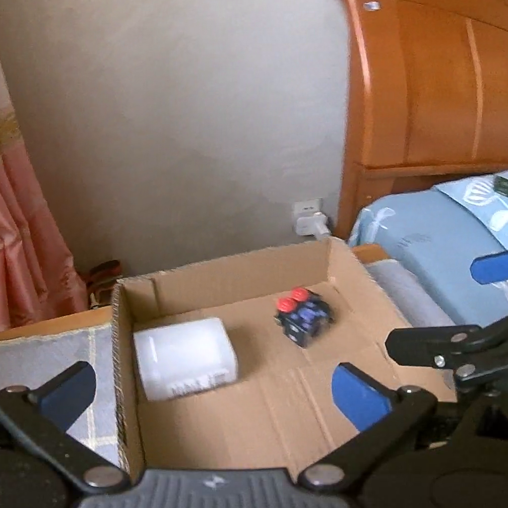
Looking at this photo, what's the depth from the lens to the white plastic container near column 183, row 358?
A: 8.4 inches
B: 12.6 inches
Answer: B: 12.6 inches
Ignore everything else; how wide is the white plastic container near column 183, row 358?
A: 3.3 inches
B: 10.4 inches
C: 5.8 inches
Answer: A: 3.3 inches
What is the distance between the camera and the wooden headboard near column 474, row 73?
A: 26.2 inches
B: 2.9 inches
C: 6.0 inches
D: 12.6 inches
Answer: A: 26.2 inches
